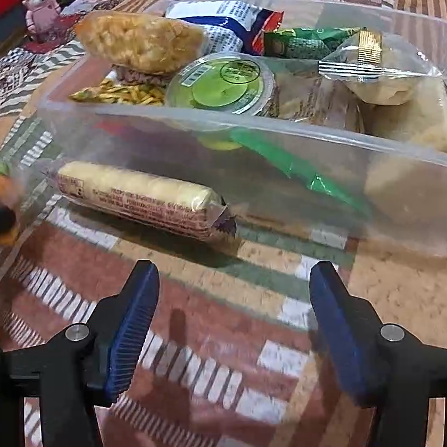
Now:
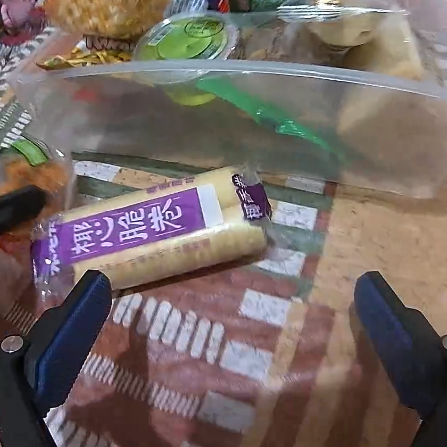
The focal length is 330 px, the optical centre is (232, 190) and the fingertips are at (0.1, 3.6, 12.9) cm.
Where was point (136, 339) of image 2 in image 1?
[155, 380]
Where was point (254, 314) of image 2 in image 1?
[271, 365]
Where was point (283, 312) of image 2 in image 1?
[299, 364]
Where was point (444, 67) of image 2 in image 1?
out of view
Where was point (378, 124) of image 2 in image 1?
[404, 188]
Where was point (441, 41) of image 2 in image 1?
out of view
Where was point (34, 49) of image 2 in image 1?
[60, 65]
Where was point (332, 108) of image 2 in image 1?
[366, 173]
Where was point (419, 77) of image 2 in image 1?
out of view
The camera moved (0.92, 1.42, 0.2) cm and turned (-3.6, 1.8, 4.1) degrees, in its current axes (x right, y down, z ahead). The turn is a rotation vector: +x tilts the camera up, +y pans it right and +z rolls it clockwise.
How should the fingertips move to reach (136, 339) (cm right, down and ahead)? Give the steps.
In image 1: (155, 380)
Lens distortion: too large to triangulate
Depth ≈ 13.2 cm
Right of the camera ≈ -4.3 cm
Down from the camera ≈ 6.6 cm
Offset = (right, down, depth) - fingertips = (-4.3, 6.6, 13.2) - (0.1, 3.6, 12.9) = (-4.4, 3.0, 0.3) cm
Between the fingers? no
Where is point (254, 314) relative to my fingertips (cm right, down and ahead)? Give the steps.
In image 1: (271, 365)
Lens distortion: too large to triangulate
Depth ≈ 13.2 cm
Right of the camera ≈ 0.9 cm
Down from the camera ≈ 5.3 cm
Offset = (right, down, depth) - fingertips = (0.9, 5.3, 13.2) - (0.1, 3.6, 12.9) = (0.8, 1.7, 0.3) cm
Between the fingers? maybe
